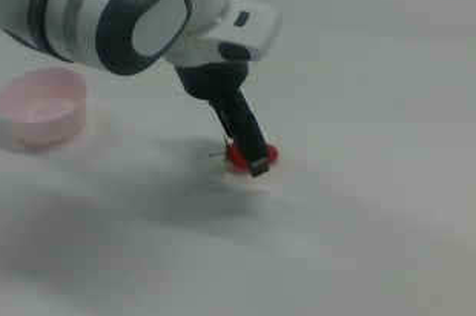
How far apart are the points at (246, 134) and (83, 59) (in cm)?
21.1
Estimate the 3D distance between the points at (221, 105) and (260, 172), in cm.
9.8
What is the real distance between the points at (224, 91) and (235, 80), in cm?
1.6
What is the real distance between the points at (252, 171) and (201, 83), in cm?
13.2
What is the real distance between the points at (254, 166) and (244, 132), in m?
0.066
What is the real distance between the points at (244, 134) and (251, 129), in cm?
0.8
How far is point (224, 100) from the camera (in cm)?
97.8
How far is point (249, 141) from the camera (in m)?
0.973
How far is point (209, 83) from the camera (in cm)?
96.3
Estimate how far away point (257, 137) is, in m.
0.973
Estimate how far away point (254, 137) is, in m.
0.972
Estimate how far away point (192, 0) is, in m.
0.894
